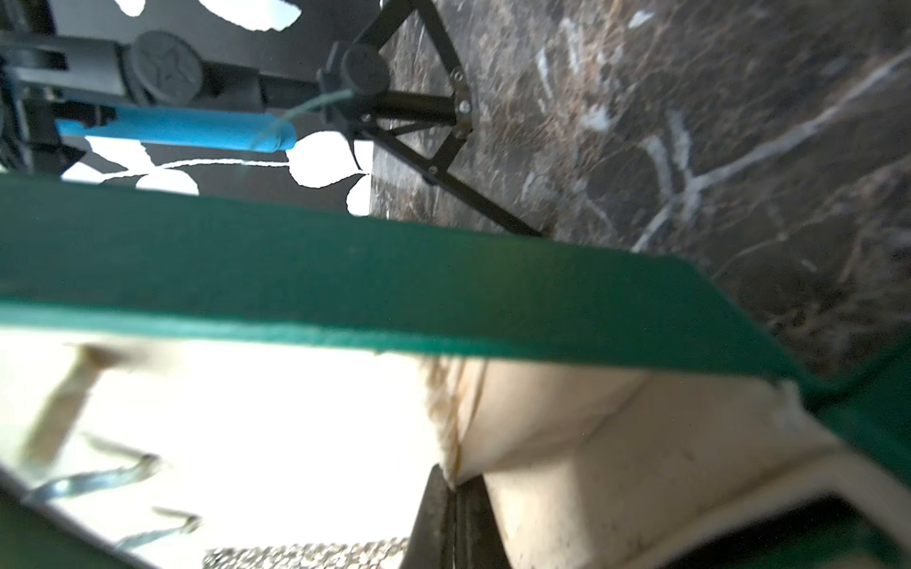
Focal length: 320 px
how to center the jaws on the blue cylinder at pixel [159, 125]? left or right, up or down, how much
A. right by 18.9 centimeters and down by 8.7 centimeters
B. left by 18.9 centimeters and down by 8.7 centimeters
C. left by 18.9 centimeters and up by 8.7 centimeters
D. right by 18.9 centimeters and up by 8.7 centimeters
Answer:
C. left by 18.9 centimeters and up by 8.7 centimeters
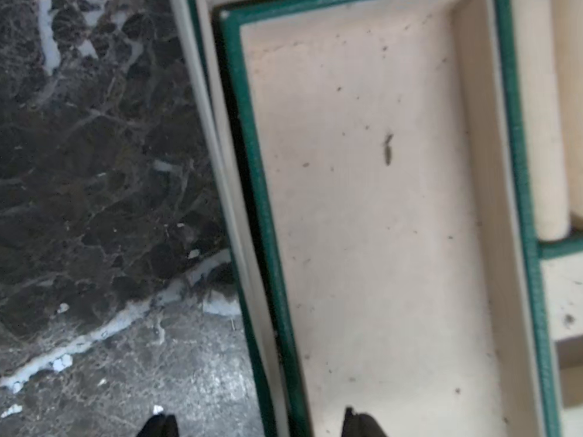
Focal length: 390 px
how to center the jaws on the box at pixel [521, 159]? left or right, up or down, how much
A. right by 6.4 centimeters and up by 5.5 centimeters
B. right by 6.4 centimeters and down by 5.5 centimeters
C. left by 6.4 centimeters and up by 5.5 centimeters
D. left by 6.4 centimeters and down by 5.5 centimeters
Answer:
A. right by 6.4 centimeters and up by 5.5 centimeters
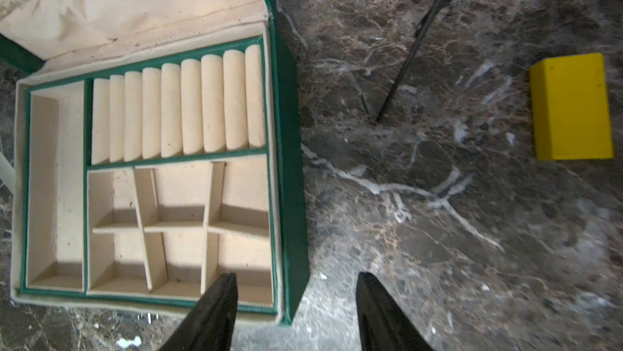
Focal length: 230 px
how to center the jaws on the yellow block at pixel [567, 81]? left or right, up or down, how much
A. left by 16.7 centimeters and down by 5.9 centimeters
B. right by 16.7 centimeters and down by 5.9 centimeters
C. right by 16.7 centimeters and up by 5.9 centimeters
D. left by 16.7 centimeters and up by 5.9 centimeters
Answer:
C. right by 16.7 centimeters and up by 5.9 centimeters
